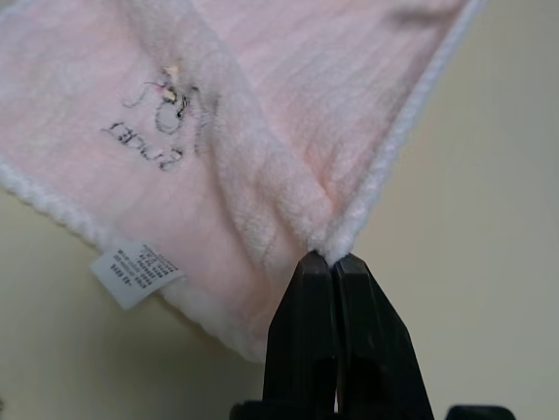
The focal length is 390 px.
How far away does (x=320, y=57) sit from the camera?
21.0 cm

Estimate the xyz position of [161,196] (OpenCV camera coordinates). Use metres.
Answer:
(-0.053, -0.006, 0.175)

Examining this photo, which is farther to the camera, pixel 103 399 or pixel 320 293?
pixel 103 399

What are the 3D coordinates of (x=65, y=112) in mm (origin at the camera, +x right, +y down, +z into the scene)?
(-102, -46, 188)

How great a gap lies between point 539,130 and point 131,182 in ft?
0.732

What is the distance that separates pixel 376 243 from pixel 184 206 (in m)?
0.090

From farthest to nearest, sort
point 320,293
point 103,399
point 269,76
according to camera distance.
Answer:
1. point 269,76
2. point 103,399
3. point 320,293

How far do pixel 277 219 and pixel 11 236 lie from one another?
116mm

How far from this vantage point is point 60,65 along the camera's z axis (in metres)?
0.198

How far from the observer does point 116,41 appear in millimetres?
204

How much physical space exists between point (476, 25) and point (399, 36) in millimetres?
64

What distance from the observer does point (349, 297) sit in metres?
0.094

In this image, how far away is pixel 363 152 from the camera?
0.574 feet

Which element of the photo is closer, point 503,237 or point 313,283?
point 313,283

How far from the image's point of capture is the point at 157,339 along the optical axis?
157 mm

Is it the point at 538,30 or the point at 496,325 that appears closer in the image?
the point at 496,325

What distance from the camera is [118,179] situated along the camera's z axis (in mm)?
177

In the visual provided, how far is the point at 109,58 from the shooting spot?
20.1 cm

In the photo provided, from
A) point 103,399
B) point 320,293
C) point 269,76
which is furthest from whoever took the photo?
point 269,76

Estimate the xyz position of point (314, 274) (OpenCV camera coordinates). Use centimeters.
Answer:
(0.9, 1.7, 10.2)

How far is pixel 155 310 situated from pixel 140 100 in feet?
0.332

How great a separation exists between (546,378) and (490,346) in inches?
1.09

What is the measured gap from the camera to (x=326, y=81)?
20.1 cm
